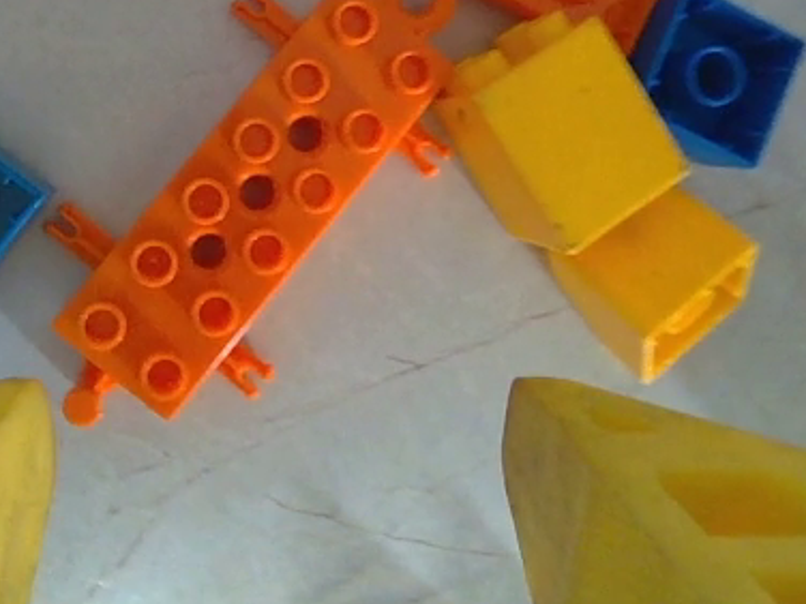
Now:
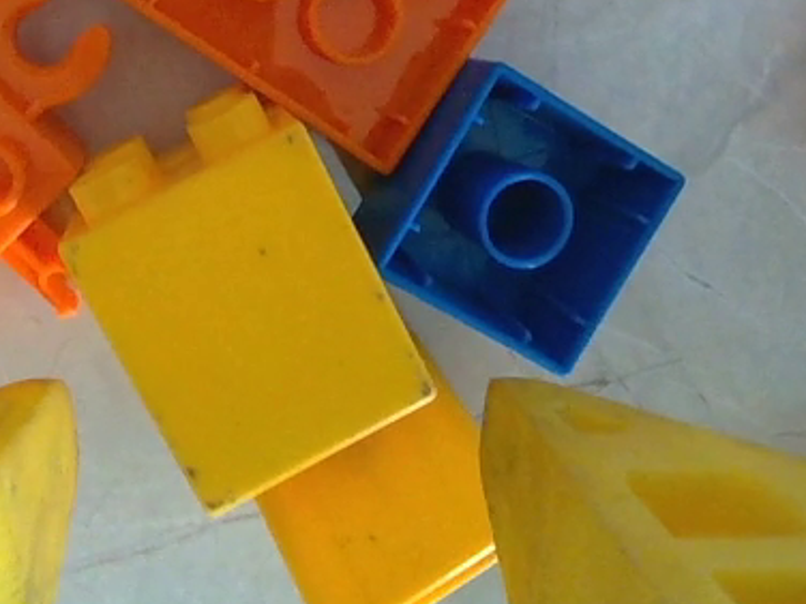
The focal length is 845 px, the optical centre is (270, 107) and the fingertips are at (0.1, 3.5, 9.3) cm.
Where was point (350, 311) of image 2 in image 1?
[636, 122]
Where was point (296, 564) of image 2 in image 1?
[610, 297]
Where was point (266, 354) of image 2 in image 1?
[594, 150]
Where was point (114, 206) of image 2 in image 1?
[489, 77]
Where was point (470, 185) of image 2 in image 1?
[677, 60]
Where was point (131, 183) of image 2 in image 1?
[497, 63]
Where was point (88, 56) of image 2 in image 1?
[444, 5]
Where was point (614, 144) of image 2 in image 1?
[760, 27]
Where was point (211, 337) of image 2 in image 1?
[561, 142]
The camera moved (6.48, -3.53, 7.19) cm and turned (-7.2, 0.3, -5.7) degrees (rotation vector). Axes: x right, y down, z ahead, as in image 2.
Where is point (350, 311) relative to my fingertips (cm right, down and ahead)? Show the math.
In image 1: (636, 122)
Lens distortion: small
With the camera's turn undone = (636, 122) rotated by (7.2, -0.3, 5.7) degrees = (634, 52)
Shift in x = 634 − 350 = 284 px
Pixels from centre = 634 − 270 = 364 px
Depth = (focal length × move right − pixels from centre × move ahead) ÷ shift = (845 × 6.48 − 364 × 7.19) ÷ 284 = (5475.6 − 2617.16) ÷ 284 = 2858.44 ÷ 284 = 10.1 cm
Right of the camera = (x − centre x) × depth ÷ focal length = (350 − 270) × 10.1 ÷ 845 = 1.0 cm
Down from the camera = (y − centre y) × depth ÷ focal length = (311 − 107) × 10.1 ÷ 845 = 2.4 cm
Offset = (right, down, depth) − fingertips = (1.0, 2.4, 10.1) − (0.1, 3.5, 9.3) = (0.9, -1.1, 0.8) cm
Would closing now pinch that exact spot? maybe
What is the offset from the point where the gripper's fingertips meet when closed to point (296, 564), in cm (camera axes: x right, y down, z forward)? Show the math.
In image 1: (610, 297)
Lens distortion: small
With the camera's turn undone = (610, 297) rotated by (7.2, -0.3, 5.7) degrees = (583, 219)
Shift in y = 219 − 564 = -345 px
Pixels from centre = 219 − 107 = 112 px
Depth = (focal length × move down − pixels from centre × move ahead) ÷ shift = (845 × (-3.53) − 112 × 7.19) ÷ (-345) = (-2982.85 − 805.28) ÷ (-345) = -3788.13 ÷ (-345) = 11.0 cm
Right of the camera = (x − centre x) × depth ÷ focal length = (296 − 270) × 11.0 ÷ 845 = 0.3 cm
Down from the camera = (y − centre y) × depth ÷ focal length = (564 − 107) × 11.0 ÷ 845 = 5.9 cm
Offset = (right, down, depth) − fingertips = (0.3, 5.9, 11.0) − (0.1, 3.5, 9.3) = (0.2, 2.4, 1.7) cm
Would closing now pinch that exact spot? no
